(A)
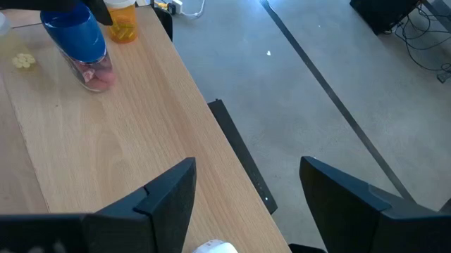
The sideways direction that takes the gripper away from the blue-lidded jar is right.
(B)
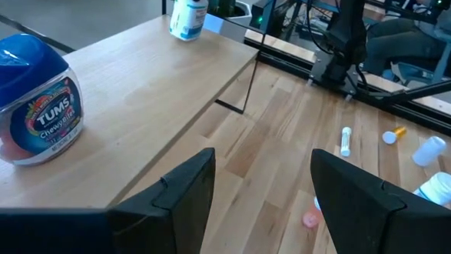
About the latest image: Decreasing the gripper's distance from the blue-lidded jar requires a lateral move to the left.
